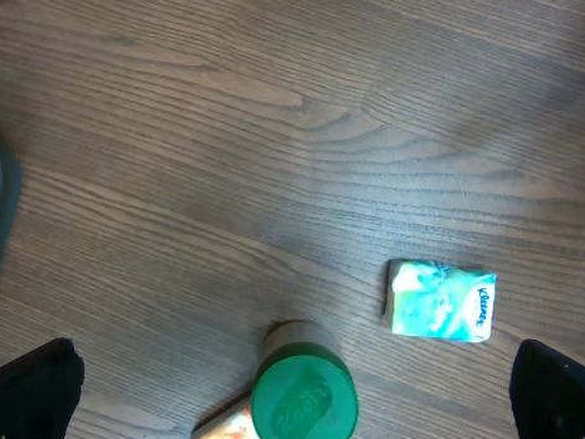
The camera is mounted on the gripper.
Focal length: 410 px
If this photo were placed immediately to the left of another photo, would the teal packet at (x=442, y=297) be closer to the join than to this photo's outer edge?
yes
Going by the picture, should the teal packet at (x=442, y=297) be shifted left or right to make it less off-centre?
left
